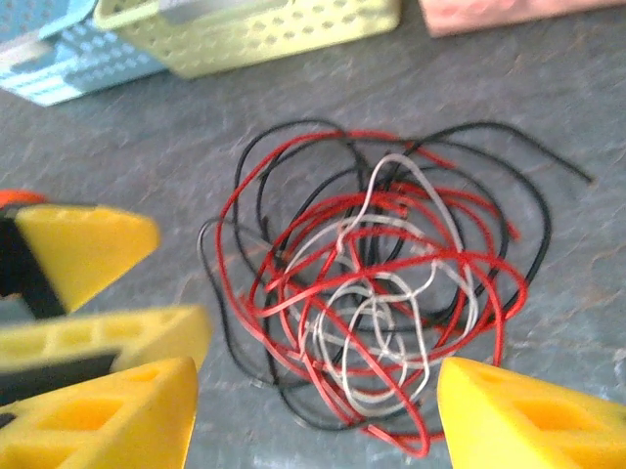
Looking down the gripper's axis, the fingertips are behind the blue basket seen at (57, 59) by 11.3 in.
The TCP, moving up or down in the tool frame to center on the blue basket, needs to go 2.5 in up.
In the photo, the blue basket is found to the left of the gripper.
